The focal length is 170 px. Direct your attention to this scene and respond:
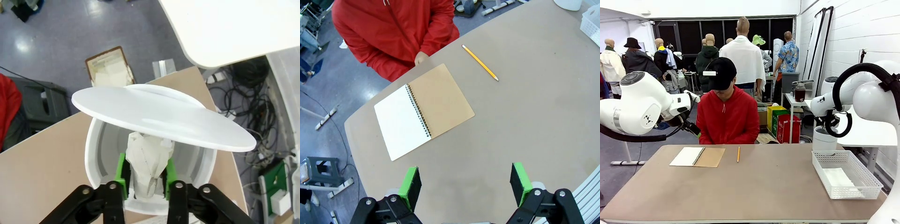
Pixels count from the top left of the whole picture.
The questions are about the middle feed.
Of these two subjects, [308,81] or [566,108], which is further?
[308,81]

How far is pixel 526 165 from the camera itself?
14.87 inches

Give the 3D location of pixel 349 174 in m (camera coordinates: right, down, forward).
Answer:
(-1.073, 0.658, 1.527)

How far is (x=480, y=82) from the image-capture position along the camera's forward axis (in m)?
0.483

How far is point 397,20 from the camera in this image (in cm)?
49.0

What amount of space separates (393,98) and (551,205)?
1.771ft

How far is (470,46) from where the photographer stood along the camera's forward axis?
0.534m

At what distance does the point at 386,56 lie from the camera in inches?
24.13

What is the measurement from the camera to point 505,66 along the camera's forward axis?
477mm

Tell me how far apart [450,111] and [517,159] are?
0.741ft

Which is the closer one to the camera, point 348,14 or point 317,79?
point 348,14

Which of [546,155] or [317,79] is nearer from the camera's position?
[546,155]

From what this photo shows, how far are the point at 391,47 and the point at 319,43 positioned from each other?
3.813 metres

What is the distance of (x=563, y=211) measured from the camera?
0.219ft

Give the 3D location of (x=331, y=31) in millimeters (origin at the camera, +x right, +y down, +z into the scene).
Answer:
(-2672, -1885, 2822)

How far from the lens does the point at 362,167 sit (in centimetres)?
49.6

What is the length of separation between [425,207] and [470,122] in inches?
10.43
